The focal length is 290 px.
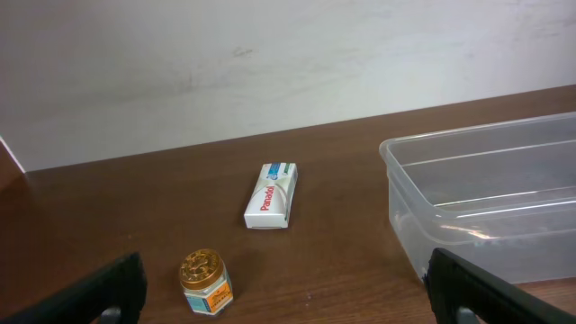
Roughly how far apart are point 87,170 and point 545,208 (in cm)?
70.3

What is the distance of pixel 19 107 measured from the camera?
0.56 metres

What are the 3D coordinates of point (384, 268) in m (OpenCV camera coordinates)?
(0.096, 0.106, 0.291)

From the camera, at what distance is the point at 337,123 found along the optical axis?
619 millimetres

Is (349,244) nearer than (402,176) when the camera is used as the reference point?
No

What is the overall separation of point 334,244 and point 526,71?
0.60m

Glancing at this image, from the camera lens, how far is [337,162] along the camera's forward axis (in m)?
0.48

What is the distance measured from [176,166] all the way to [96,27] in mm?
280

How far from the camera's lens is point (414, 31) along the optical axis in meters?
0.55

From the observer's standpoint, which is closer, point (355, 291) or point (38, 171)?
point (355, 291)

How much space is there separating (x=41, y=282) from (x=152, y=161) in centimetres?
28.4

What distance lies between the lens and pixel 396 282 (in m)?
0.28

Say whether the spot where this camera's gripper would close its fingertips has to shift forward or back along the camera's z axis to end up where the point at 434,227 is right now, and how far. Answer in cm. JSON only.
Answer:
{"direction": "forward", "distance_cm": 11.7}

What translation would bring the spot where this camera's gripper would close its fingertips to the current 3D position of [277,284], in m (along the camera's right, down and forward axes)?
(-0.010, 0.089, 0.197)

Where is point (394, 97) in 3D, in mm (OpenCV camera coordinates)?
(221, -136, 610)

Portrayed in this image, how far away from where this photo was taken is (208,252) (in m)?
0.27

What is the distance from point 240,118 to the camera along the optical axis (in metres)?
0.60

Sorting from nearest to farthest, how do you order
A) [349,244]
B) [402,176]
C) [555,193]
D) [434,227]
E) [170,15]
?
[434,227], [402,176], [349,244], [555,193], [170,15]

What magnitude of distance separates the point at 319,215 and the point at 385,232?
0.08m

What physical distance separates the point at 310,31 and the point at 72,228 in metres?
0.50

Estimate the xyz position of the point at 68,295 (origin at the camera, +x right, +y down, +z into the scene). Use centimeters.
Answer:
(-5.0, 3.0, 6.6)

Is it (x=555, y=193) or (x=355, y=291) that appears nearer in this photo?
(x=355, y=291)

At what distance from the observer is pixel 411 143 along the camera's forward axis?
0.31 m

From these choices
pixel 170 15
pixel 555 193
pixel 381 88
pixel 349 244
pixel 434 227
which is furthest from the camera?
pixel 381 88

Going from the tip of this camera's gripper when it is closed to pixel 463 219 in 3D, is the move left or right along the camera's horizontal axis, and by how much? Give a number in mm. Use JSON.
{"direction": "right", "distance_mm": 125}

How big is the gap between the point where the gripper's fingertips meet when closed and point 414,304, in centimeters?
21.4

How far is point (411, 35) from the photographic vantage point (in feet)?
1.82
